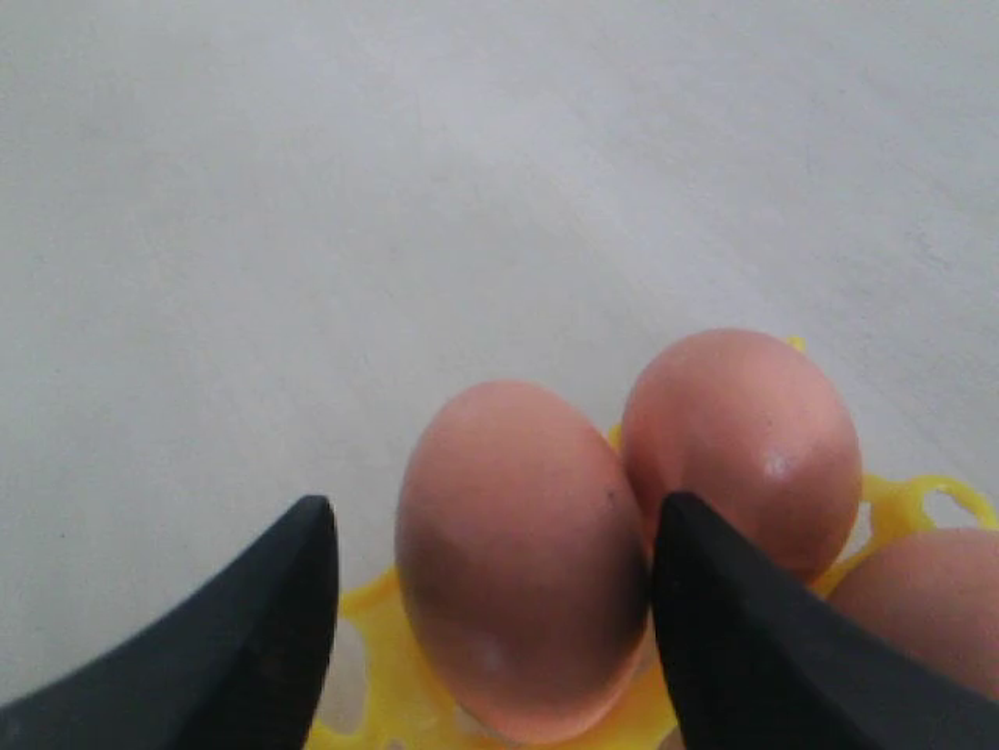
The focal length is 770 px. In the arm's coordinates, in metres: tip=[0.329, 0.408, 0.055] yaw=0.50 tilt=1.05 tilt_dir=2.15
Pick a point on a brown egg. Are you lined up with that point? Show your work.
Brown egg: at (523, 564)
Spot straight below the gripper: (493, 548)
Gap right in the image: about 0.005 m
Gap up in the image: about -0.011 m
Image right, in the arm's axes = (cos(yaw), sin(yaw)) = (cos(0.50), sin(0.50)) = (0.878, 0.479)
Image up, in the arm's axes = (-sin(yaw), cos(yaw)) = (-0.479, 0.878)
Move = gap right * image right + gap up * image up = 0.005 * (0.878, 0.479) + (-0.011) * (-0.479, 0.878) = (0.010, -0.007) m
Target = tip + move = (0.329, 0.408) + (0.010, -0.007) = (0.339, 0.401) m
Length of the move = sqrt(0.010^2 + (-0.007)^2) = 0.012 m
Lined up (within 0.02 m)? 0.012 < 0.02, so yes
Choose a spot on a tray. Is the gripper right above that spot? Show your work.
Tray: at (913, 500)
Spot straight below the gripper: (493, 548)
Gap right in the image: about 0.094 m
Gap up in the image: about 0.038 m
Image right, in the arm's axes = (cos(yaw), sin(yaw)) = (cos(0.50), sin(0.50)) = (0.878, 0.479)
Image up, in the arm's axes = (-sin(yaw), cos(yaw)) = (-0.479, 0.878)
Move = gap right * image right + gap up * image up = 0.094 * (0.878, 0.479) + 0.038 * (-0.479, 0.878) = (0.064, 0.078) m
Target = tip + move = (0.329, 0.408) + (0.064, 0.078) = (0.393, 0.486) m
Length of the move = sqrt(0.064^2 + 0.078^2) = 0.101 m
Lined up (within 0.02 m)? 0.101 >= 0.02, so no
